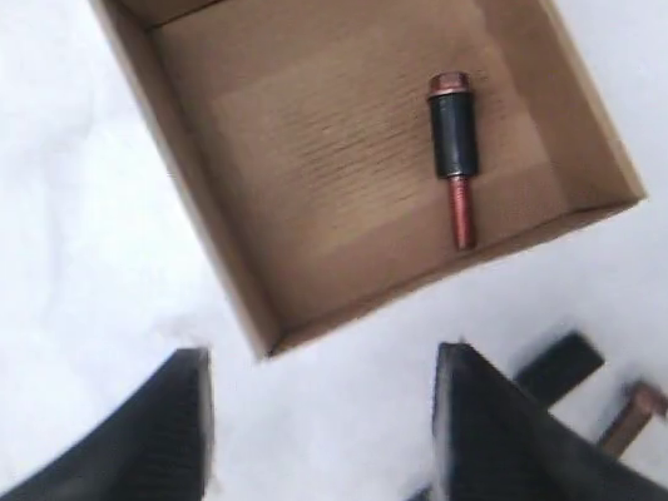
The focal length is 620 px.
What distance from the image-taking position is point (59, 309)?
0.267m

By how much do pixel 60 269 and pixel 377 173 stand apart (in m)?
0.144

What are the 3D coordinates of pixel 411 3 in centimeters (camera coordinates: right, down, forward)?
(3.4, -10.9, 26.9)

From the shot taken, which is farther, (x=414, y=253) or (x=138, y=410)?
(x=414, y=253)

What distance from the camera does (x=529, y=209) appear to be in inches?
10.70

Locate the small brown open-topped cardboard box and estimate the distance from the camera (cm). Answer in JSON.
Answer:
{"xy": [317, 165], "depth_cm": 26.9}

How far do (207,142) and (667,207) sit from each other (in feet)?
0.662

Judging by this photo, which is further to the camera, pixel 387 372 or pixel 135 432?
pixel 387 372

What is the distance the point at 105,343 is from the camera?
26.8 centimetres

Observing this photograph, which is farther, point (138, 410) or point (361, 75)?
point (361, 75)

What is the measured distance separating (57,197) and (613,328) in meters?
0.247

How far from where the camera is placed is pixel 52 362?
26.8 centimetres

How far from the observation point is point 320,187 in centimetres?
26.9

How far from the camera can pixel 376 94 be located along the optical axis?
0.270 metres

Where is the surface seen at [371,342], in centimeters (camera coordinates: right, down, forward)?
(1.6, 4.0, 27.1)

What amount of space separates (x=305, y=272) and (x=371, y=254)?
30 mm

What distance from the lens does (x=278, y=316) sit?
0.269 m

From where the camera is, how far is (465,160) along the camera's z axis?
0.260 meters
